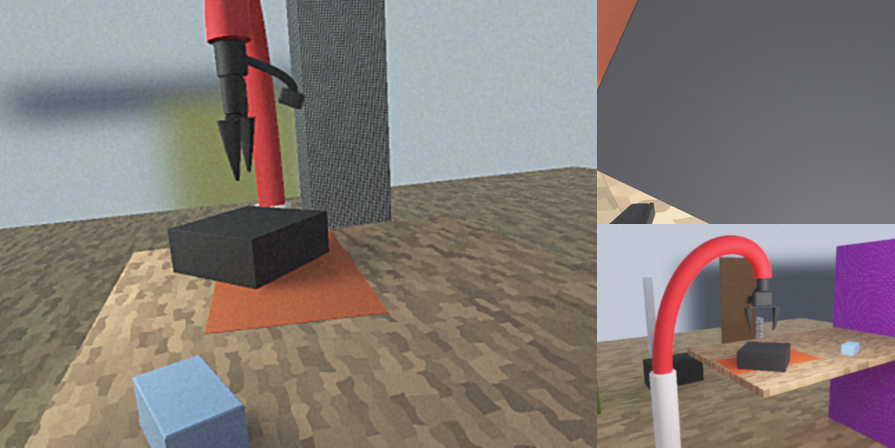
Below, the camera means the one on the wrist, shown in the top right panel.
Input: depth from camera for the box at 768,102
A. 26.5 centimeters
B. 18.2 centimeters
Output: B.
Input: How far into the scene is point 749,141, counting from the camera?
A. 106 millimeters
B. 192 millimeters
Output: B.
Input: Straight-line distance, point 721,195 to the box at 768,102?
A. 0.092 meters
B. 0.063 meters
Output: B.
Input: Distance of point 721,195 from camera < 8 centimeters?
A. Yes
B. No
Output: B.
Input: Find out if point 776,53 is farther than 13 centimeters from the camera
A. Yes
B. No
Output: A.
